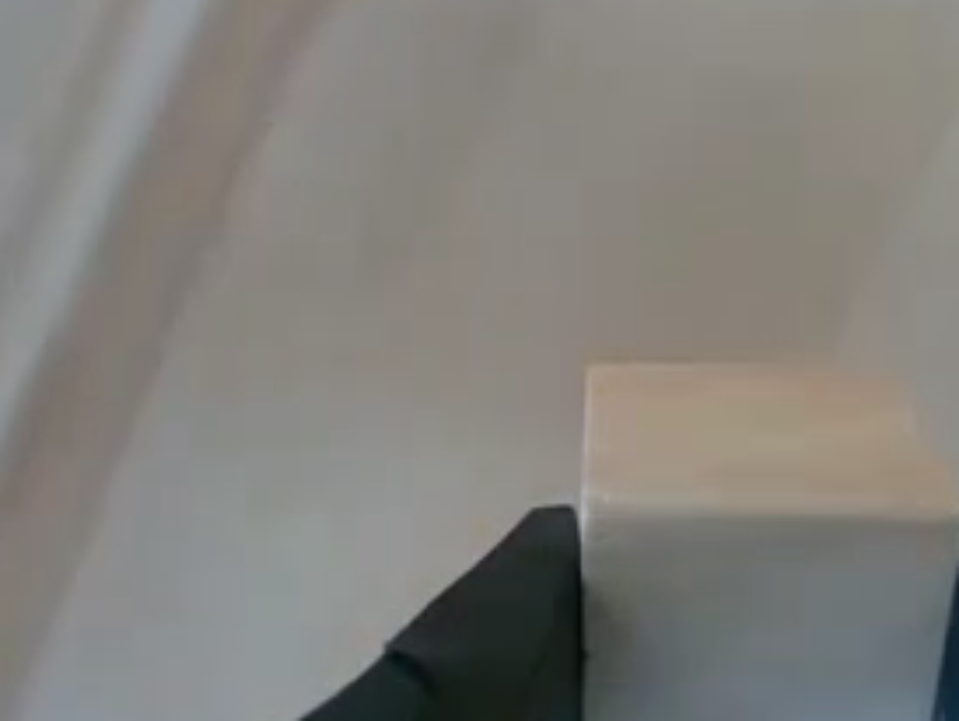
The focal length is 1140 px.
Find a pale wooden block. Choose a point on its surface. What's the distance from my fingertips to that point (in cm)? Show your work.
Where the fingertips would meet: at (750, 569), depth ~ 11.0 cm
Pale wooden block: at (771, 505), depth ~ 9.1 cm
Ahead = object depth - fingertip depth = 9.1 - 11.0 = -1.9 cm
Right of the fingertips ~ 0.0 cm
Down from the fingertips ~ -0.8 cm
Distance = sqrt(ahead**2 + right**2 + down**2) = sqrt((-1.9)**2 + 0.0**2 + (-0.8)**2) = 2.1 cm
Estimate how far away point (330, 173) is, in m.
0.139
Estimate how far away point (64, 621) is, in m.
0.149
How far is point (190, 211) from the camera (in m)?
0.138
